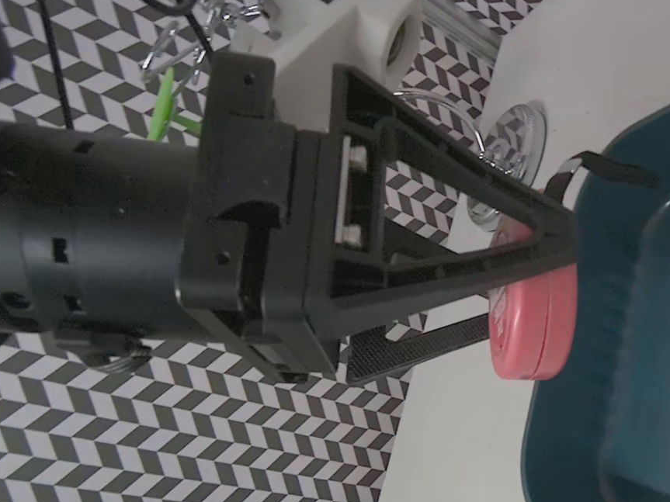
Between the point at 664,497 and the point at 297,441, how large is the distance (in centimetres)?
52.2

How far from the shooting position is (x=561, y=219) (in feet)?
0.509

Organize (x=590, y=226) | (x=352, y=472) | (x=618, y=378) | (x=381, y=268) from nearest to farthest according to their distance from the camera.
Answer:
(x=381, y=268), (x=618, y=378), (x=590, y=226), (x=352, y=472)

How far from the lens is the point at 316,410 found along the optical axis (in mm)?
705

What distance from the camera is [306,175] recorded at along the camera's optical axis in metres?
0.145

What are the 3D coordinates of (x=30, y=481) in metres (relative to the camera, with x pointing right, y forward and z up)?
(-0.300, 0.641, -0.228)

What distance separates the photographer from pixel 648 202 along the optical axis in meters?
0.323

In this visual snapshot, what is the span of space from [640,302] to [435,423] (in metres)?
0.312

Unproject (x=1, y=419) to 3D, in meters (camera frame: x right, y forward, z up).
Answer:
(-0.317, 0.639, -0.164)

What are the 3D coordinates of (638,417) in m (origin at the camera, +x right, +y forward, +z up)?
(0.182, 0.274, -0.094)

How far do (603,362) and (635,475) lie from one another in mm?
71

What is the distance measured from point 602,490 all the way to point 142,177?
0.284 metres

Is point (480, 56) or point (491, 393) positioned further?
point (480, 56)

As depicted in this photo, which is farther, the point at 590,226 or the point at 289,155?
the point at 590,226

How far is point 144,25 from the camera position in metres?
0.731

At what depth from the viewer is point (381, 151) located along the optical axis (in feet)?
0.514

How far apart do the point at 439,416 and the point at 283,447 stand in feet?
0.761

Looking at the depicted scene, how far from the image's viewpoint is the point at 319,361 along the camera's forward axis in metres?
0.157

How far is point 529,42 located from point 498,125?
0.124m

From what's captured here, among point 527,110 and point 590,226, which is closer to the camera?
point 590,226

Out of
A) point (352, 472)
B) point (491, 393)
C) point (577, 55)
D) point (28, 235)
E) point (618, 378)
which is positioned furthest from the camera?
point (352, 472)

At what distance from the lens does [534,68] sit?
626 millimetres

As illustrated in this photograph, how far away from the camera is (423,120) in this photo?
156 millimetres
